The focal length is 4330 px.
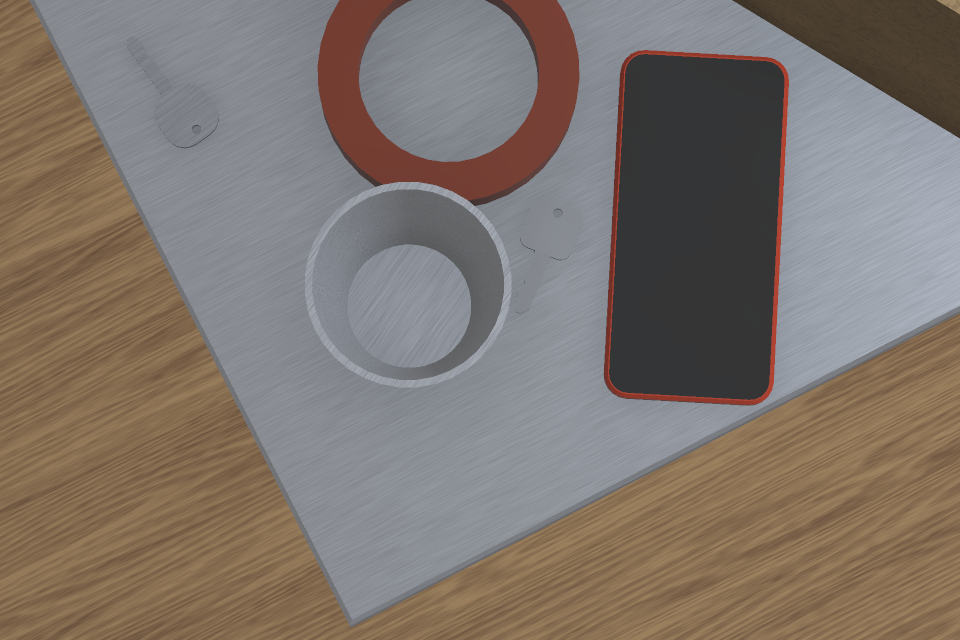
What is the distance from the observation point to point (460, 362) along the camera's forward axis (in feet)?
5.73

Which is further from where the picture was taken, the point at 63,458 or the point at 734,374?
the point at 63,458

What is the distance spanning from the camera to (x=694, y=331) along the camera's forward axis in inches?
71.73

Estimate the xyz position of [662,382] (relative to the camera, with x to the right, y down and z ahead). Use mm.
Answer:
(77, 26, 1820)

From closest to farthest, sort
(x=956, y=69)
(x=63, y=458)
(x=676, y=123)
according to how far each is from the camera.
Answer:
(x=956, y=69) < (x=676, y=123) < (x=63, y=458)

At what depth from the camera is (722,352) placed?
5.975 feet

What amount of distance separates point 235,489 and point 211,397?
0.06 metres

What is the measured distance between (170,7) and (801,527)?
0.82 metres

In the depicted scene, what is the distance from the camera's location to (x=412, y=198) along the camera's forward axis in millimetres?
1756

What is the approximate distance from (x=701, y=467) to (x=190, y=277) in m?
0.78

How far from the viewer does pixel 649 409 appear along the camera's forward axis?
1.83 metres

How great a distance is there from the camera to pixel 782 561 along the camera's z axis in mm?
2552

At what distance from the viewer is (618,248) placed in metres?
1.82

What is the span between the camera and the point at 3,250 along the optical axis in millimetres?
2565

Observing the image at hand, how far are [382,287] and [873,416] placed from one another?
0.79 metres

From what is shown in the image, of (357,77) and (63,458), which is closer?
(357,77)

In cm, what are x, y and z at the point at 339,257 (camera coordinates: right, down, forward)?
(-5.8, -2.6, 178.2)
